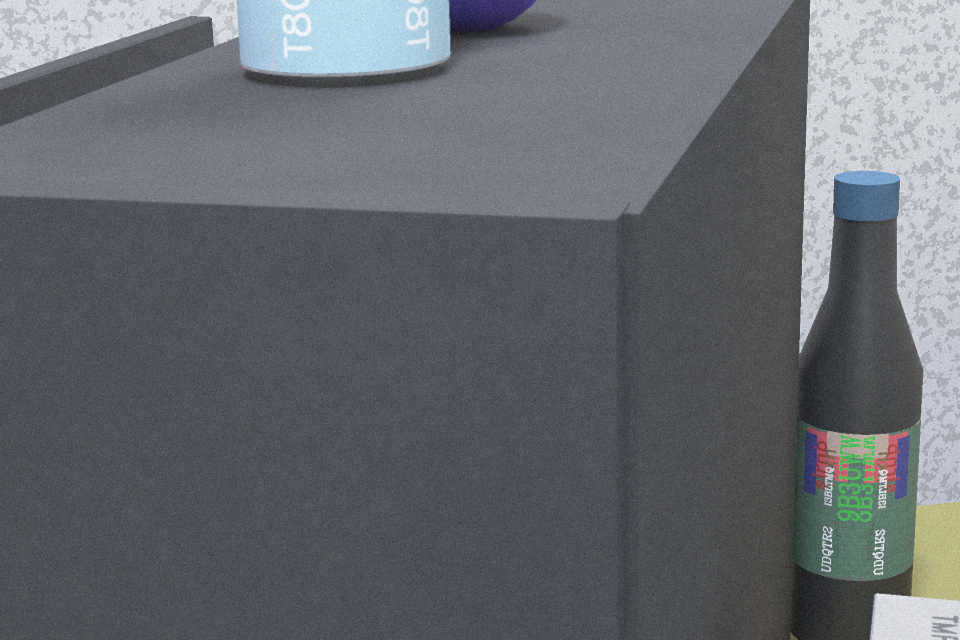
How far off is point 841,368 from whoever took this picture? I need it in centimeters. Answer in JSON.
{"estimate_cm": 81.2}
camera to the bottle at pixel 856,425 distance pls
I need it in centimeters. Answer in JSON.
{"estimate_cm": 81.5}
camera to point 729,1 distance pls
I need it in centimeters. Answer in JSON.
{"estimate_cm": 69.7}
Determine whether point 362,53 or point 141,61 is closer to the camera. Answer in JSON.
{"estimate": "point 362,53"}
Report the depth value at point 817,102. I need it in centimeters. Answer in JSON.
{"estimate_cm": 117.6}
